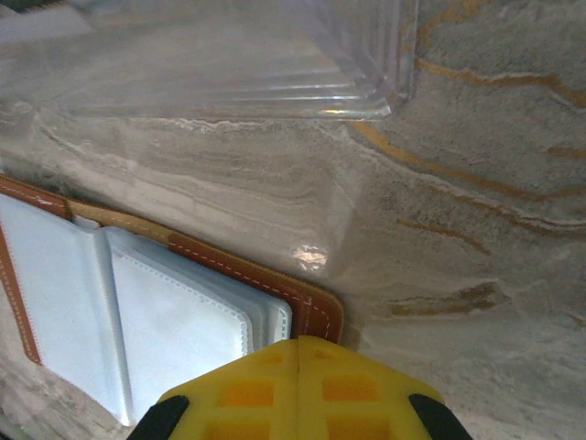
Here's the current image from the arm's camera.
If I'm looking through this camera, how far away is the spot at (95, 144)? About 11.3 centimeters.
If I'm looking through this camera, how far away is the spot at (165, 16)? About 8.3 centimeters.
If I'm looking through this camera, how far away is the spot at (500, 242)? About 6.7 centimeters.
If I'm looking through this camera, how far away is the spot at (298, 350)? About 8.2 centimeters.
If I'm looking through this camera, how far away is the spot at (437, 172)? About 6.7 centimeters.
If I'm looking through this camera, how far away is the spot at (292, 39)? About 7.1 centimeters.
